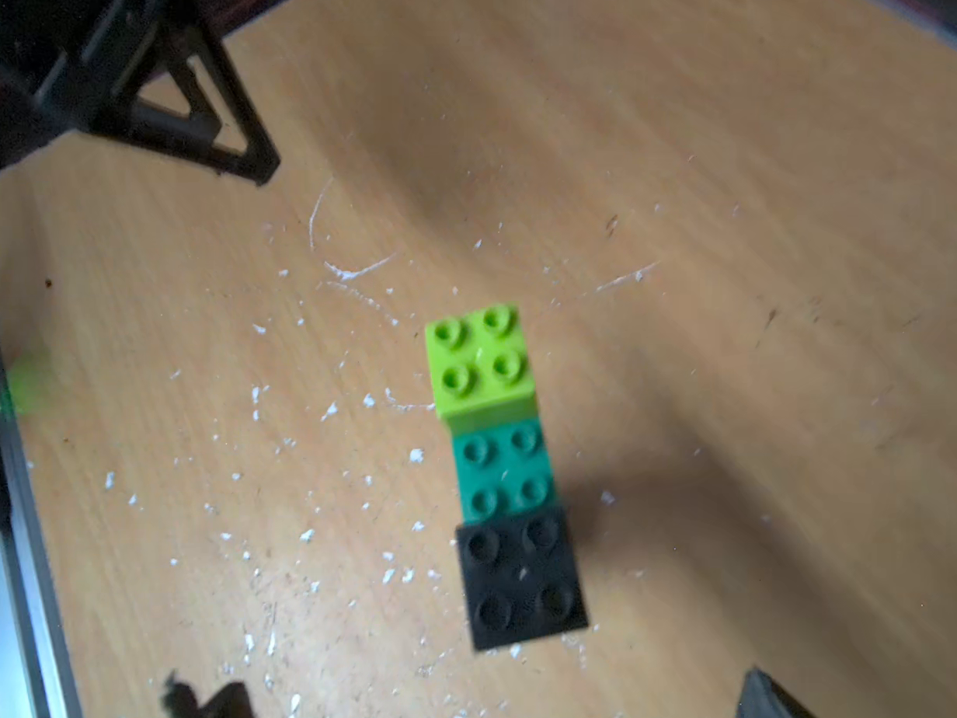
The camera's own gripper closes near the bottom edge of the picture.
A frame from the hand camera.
Prompt: Say which of the lime brick @ 482,366 and the black brick @ 523,580 is closer to the gripper's fingertips.
Response: the black brick

Prompt: Work out how far the gripper fingertips are from the teal bar @ 505,467.
Response: 7.9 centimetres

